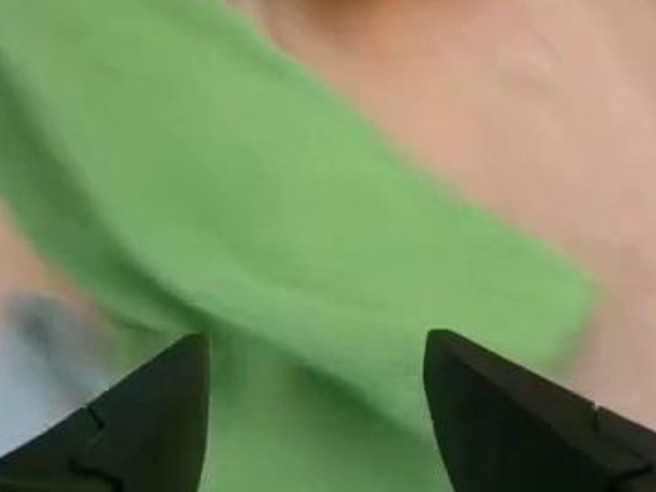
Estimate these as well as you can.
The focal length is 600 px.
Tell me by how much the spot at (367, 4) is farther from the camera than the spot at (411, 478). (in cm) Answer in JSON.
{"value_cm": 12.3}
Tell me by how much the spot at (351, 93) is farther from the camera than the spot at (135, 323). (in cm) Answer in JSON.
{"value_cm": 5.3}
Tell me by how much the spot at (642, 117) is farther from the camera than the spot at (192, 93). (in cm) Answer in JSON.
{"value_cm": 3.7}
Depth reading at the spot at (253, 17) (cm)? Answer in JSON.
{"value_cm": 33.3}
